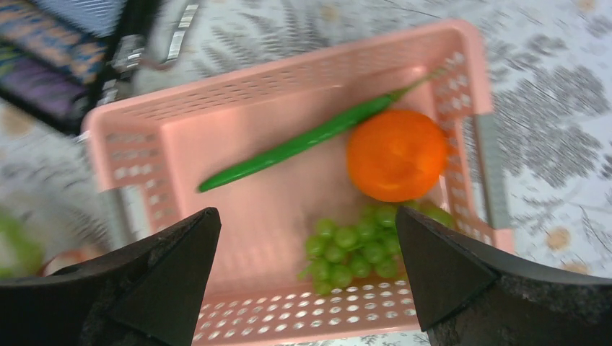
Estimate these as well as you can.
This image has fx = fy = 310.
| lens-to-long green pod near <296, 148> distance | 29 centimetres. |
| lens-to-spot at pixel <47, 62> distance | 29 centimetres. |
| lens-to-basket near <252, 317> distance | 28 centimetres. |
